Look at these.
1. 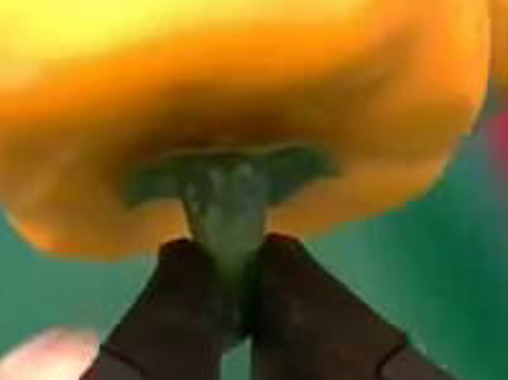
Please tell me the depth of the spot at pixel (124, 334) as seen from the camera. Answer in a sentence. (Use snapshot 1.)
I'd estimate 3.1 inches.
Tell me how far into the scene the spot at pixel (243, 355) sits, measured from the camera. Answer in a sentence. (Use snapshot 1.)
It's 3.4 inches away.
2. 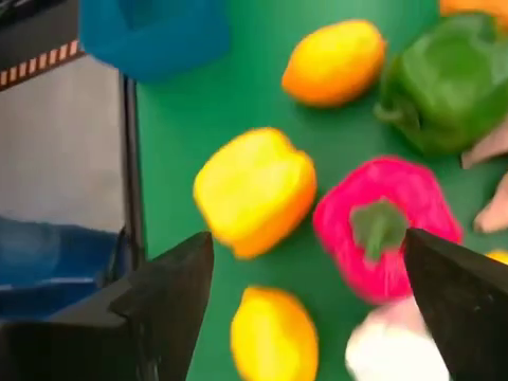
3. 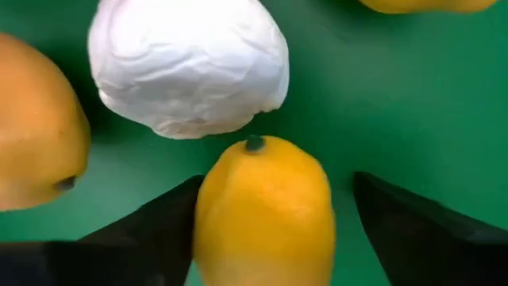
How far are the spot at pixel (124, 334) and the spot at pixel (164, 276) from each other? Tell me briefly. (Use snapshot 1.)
~0.7 inches
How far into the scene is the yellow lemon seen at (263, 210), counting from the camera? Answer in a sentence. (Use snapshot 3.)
The camera is 2.7 inches from the yellow lemon seen at (263, 210).
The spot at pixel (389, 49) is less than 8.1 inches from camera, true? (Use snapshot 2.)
No
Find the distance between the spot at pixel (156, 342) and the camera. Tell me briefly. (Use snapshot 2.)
2.7 inches.
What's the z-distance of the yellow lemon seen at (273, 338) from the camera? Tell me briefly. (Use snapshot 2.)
8.0 inches from the camera.
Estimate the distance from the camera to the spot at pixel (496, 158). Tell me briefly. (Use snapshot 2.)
9.0 inches or so.
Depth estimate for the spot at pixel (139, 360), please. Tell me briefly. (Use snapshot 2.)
Looks like 2.5 inches.
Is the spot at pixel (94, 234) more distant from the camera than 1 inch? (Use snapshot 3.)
Yes
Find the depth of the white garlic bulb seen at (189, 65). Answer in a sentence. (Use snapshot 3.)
It's 2.2 inches away.
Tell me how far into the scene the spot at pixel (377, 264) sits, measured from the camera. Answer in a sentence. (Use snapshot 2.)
I'd estimate 6.8 inches.
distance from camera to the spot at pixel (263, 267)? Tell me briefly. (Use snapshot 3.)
Somewhere near 2.7 inches.
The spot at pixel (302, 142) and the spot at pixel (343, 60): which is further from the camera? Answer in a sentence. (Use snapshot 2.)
That would be the spot at pixel (302, 142).
